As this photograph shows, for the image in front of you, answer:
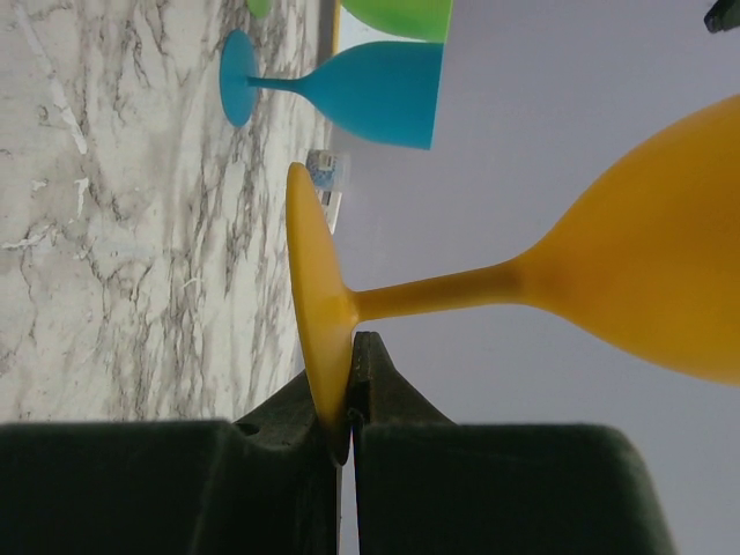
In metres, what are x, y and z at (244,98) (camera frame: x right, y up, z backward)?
(-0.109, 0.154, -0.386)

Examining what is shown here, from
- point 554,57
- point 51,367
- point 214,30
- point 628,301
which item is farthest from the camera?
point 554,57

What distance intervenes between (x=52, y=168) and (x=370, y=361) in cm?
18.2

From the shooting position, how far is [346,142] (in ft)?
2.571

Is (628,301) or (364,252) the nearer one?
(628,301)

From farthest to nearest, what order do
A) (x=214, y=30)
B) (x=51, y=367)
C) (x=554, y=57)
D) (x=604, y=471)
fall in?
(x=554, y=57)
(x=214, y=30)
(x=51, y=367)
(x=604, y=471)

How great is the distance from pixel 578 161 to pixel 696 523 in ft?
2.063

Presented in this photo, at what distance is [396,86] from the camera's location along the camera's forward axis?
32.8 cm

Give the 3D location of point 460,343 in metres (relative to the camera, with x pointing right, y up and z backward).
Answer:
(0.150, -0.109, -0.770)

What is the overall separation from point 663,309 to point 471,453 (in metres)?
0.089

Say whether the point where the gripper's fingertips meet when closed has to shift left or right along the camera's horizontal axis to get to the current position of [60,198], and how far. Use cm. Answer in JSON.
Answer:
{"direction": "left", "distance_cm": 13.7}

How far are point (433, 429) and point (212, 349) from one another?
0.406 metres

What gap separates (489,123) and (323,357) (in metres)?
0.764

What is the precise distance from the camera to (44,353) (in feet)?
0.695

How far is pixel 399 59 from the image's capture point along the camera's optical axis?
328 millimetres

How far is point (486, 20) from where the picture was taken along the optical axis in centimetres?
76.3

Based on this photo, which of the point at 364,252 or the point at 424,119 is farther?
the point at 364,252

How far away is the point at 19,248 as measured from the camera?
0.620 feet

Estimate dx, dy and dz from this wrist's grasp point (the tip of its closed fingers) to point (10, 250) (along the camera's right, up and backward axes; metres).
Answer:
(-0.142, 0.030, -0.036)

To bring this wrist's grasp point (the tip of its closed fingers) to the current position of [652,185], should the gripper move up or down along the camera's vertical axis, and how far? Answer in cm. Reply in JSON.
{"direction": "up", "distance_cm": 3.9}

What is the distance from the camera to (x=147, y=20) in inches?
9.78

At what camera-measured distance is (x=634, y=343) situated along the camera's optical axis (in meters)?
0.110

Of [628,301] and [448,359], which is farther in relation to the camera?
[448,359]

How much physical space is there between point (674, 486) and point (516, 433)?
3.031 ft

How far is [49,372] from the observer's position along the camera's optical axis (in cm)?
21.6

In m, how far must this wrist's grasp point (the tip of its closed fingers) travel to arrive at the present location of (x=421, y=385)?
0.653

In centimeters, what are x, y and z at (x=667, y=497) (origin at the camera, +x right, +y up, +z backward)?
(49.0, -36.2, -74.5)
